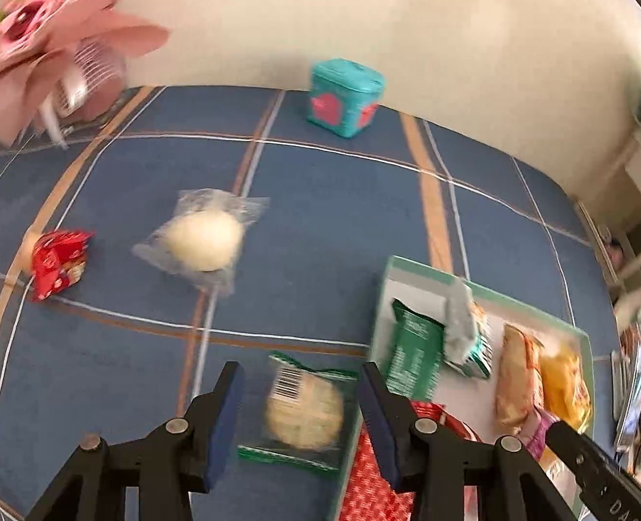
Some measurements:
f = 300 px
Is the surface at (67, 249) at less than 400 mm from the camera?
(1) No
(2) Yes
2
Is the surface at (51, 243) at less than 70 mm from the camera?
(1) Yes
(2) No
2
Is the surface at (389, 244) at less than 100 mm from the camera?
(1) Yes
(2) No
2
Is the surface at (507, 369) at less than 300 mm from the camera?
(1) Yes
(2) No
1
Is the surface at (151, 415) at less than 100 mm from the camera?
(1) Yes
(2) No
2
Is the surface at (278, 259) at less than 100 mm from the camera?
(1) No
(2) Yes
1
